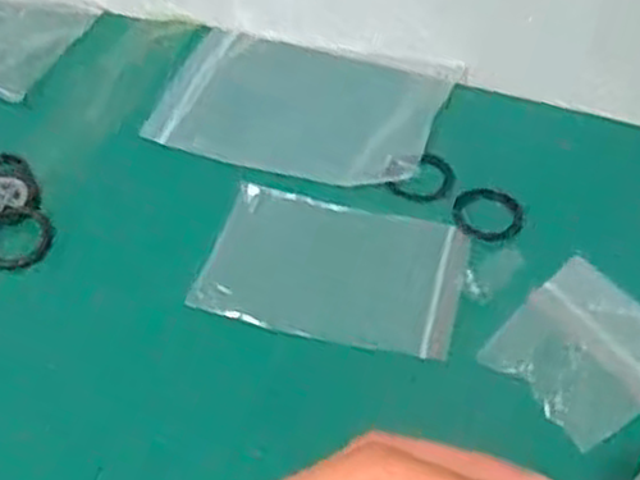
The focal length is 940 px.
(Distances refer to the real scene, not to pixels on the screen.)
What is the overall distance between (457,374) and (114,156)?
0.233 m

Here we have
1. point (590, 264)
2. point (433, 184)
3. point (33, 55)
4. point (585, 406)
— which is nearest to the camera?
point (585, 406)

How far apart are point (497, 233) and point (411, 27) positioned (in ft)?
0.531

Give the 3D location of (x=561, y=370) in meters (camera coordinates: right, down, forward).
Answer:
(0.110, 0.059, 0.426)

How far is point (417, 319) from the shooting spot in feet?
1.498

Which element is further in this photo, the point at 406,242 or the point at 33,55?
the point at 33,55

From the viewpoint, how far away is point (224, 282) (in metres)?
0.470

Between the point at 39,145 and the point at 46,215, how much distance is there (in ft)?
0.192

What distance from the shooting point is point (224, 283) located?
0.470 m

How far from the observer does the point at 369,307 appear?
1.518 feet

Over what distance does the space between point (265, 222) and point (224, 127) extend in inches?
3.25

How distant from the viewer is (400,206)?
1.658ft

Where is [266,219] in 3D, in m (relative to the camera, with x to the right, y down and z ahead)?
(-0.028, -0.011, 0.496)

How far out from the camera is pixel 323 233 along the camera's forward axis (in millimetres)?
491

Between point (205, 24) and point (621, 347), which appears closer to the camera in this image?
point (621, 347)

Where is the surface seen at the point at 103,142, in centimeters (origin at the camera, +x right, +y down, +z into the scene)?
(-12.5, -5.6, 54.3)

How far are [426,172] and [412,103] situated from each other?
0.056m

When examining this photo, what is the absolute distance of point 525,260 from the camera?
1.554 ft

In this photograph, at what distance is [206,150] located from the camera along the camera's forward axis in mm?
538

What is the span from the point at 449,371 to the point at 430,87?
0.199m

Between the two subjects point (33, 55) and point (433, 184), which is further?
point (33, 55)

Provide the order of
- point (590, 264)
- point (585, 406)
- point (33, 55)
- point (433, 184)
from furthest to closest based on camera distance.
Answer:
point (33, 55) → point (433, 184) → point (590, 264) → point (585, 406)

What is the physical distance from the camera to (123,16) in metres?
0.637
